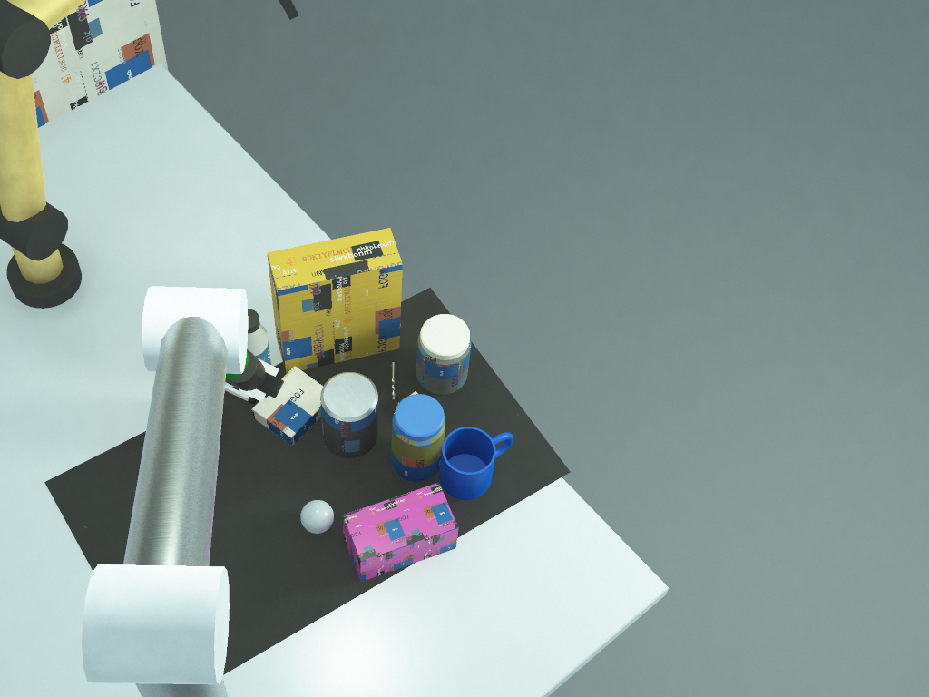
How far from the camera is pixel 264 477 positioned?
1747mm

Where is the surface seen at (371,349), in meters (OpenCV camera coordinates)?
(-0.130, 0.002, 1.844)

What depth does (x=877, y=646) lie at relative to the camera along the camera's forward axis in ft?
7.625

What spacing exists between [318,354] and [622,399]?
904 millimetres

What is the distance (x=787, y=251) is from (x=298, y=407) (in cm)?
136.9

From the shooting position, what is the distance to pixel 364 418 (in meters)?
1.684

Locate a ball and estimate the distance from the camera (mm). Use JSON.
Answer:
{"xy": [317, 516], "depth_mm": 1678}

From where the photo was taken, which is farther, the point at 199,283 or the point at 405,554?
the point at 199,283

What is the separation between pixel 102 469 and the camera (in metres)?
1.739

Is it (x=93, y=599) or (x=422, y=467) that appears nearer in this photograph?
(x=93, y=599)

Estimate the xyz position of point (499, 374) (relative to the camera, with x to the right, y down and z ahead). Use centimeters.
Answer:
(6.8, 5.0, 257.0)

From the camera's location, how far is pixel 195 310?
4.309 ft

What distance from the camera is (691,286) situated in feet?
8.888

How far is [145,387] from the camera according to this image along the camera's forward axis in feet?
5.934

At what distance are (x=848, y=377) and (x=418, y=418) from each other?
125.9 cm

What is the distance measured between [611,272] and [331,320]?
1.082 m

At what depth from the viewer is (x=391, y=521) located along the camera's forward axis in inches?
65.10

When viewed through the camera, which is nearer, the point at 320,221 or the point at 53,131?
the point at 53,131
